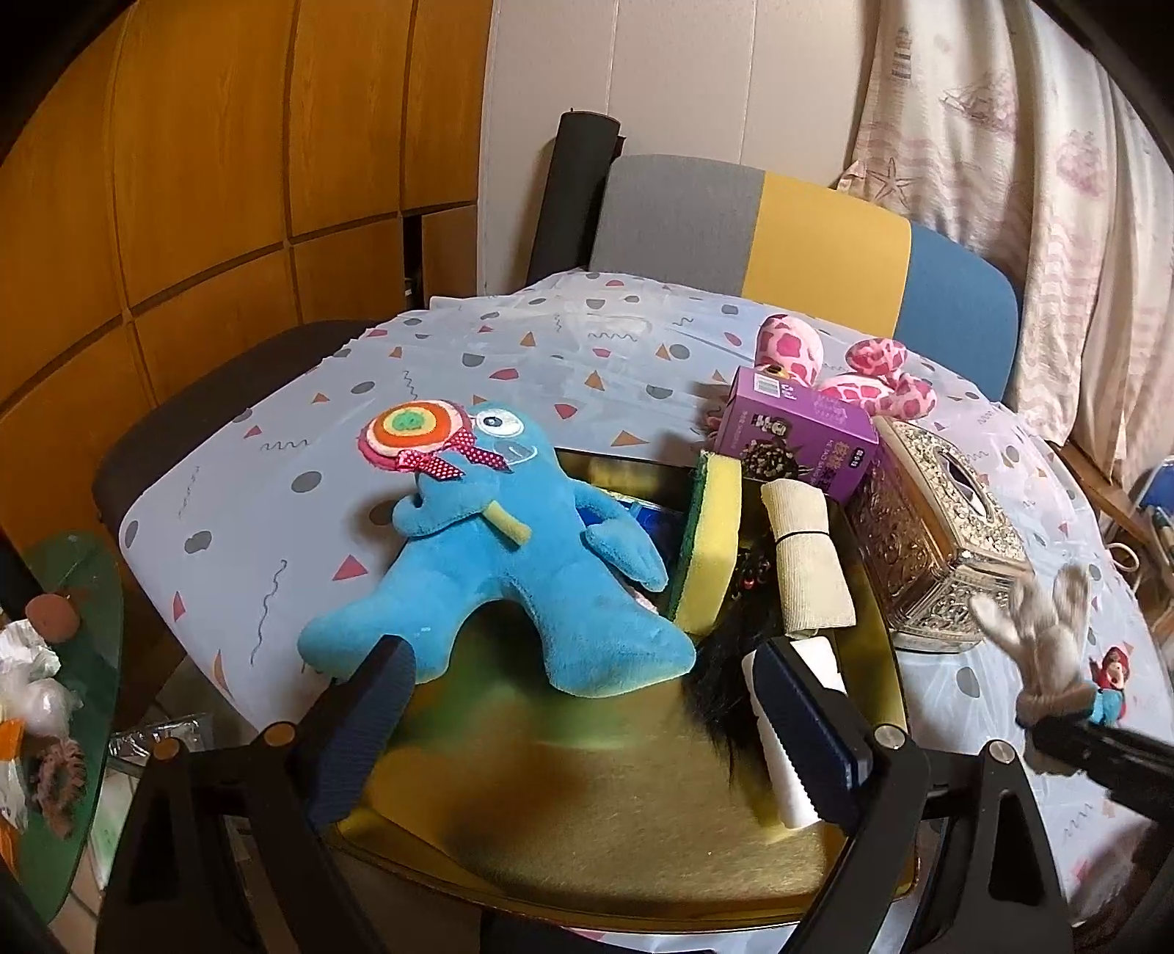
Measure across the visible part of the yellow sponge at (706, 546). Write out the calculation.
True span ≈ 3.0 cm
Opposite edges: (683, 541), (737, 553)
Span in the image = √((737 − 683)² + (553 − 541)²) = 55 px
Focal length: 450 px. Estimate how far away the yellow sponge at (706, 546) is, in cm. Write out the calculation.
Depth = focal length × true span / span in the image = 450 × 3.0 / 55 = 24.5 cm
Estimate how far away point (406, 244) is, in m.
1.00
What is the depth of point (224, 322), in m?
0.59
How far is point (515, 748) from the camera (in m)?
0.21
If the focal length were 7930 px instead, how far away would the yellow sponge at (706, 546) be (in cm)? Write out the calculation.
Depth = focal length × true span / span in the image = 7930 × 3.0 / 55 = 432.5 cm
